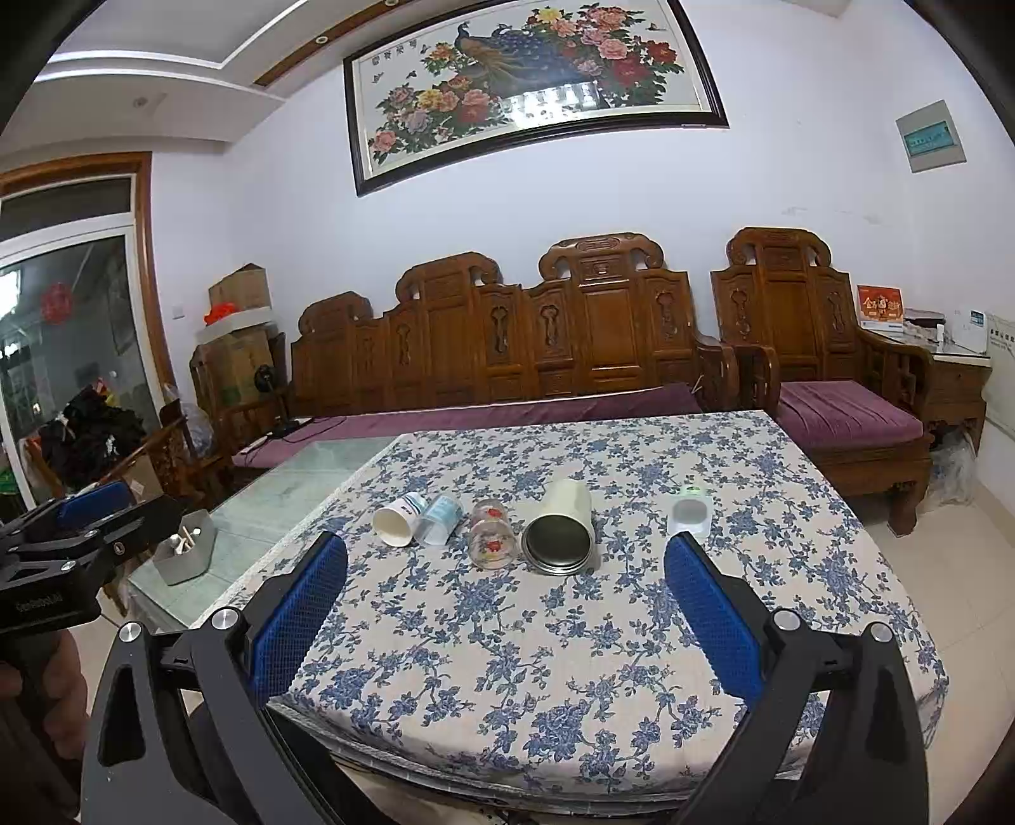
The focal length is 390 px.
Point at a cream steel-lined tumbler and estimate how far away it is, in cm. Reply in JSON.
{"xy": [560, 528], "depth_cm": 47.5}
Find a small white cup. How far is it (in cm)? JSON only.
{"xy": [689, 513], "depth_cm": 48.1}
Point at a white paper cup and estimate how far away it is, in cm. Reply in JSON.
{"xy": [398, 519], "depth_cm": 57.8}
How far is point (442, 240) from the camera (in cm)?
166.0
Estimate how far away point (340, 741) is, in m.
0.319
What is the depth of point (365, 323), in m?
1.869
